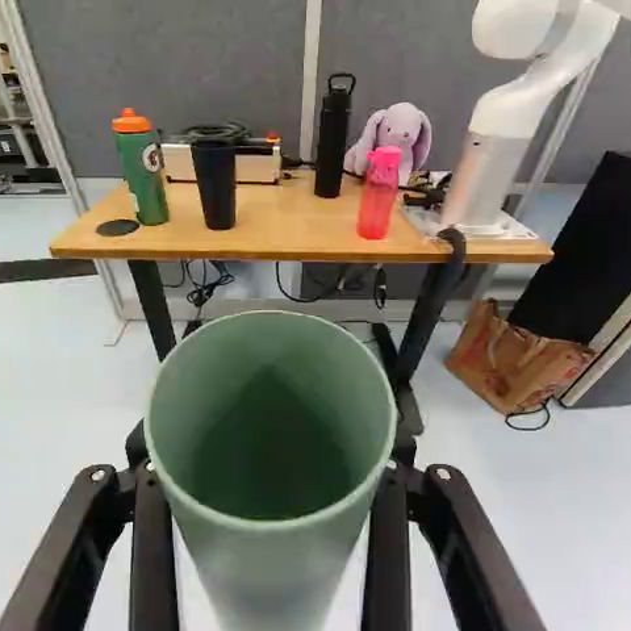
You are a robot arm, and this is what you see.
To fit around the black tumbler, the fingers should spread 0.080 metres.
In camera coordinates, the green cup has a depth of 0.080 metres.
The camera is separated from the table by 0.686 metres.
